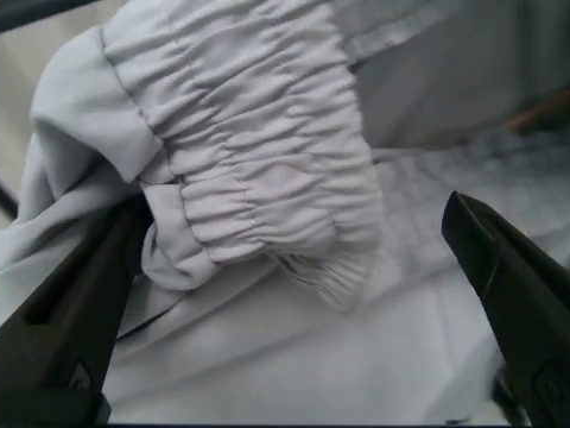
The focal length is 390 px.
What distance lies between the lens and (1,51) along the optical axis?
32.39 inches

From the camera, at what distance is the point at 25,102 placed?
913 mm

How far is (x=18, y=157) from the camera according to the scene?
3.214 feet

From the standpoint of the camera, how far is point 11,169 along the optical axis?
0.996m

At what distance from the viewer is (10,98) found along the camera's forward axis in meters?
0.892
